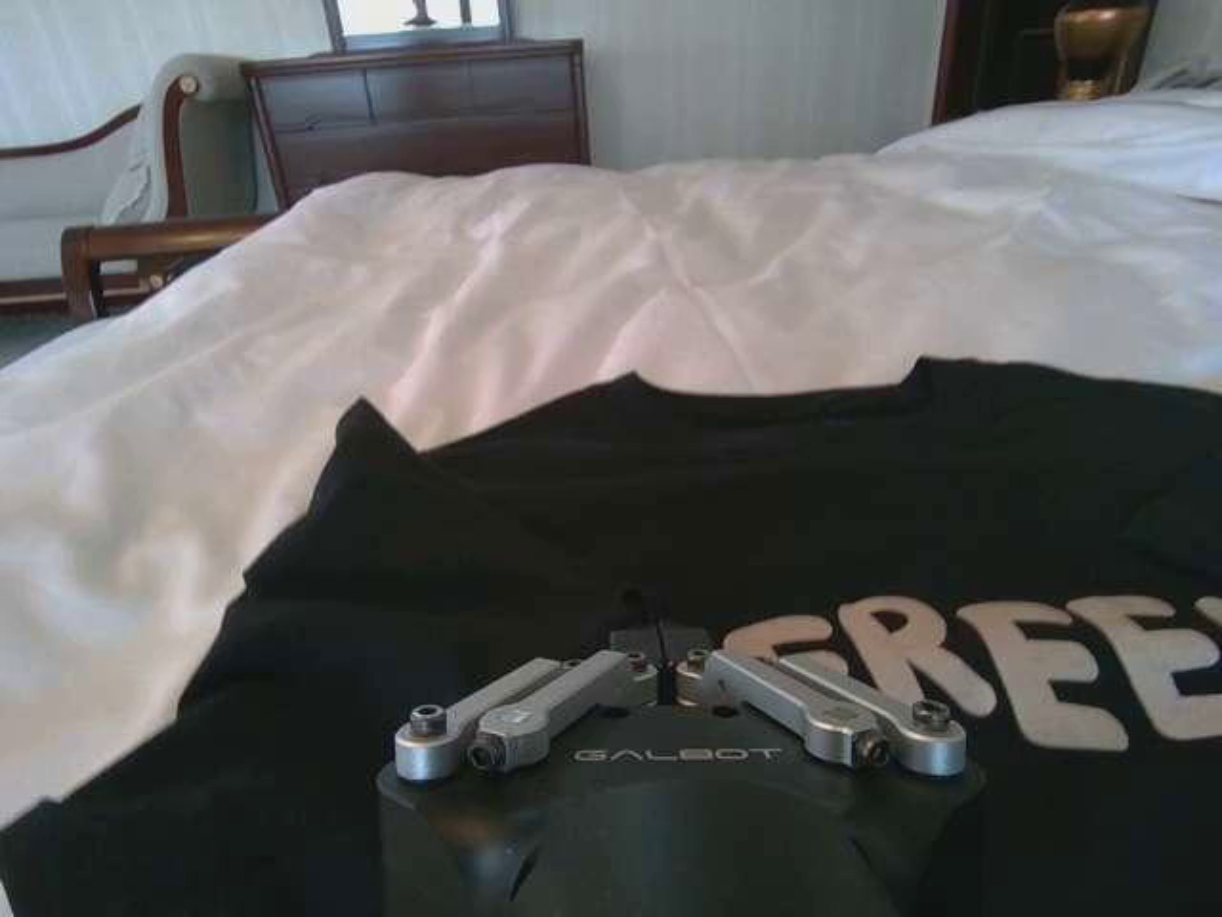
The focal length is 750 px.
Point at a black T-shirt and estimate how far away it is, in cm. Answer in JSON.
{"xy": [990, 535], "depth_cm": 28.2}
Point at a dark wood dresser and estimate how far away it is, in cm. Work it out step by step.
Location: (455, 109)
Edges: (262, 134), (585, 105)
Size in the image = sqrt((585 - 262)^2 + (134 - 105)^2) = 324 px
Actual size ≈ 114.8 cm
Distance from the camera = focal length * actual size / size in the image = 750 * 114.8 / 324 = 265.7 cm
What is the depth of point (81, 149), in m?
2.873
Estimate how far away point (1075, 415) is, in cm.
37.0
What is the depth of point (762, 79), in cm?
317.5
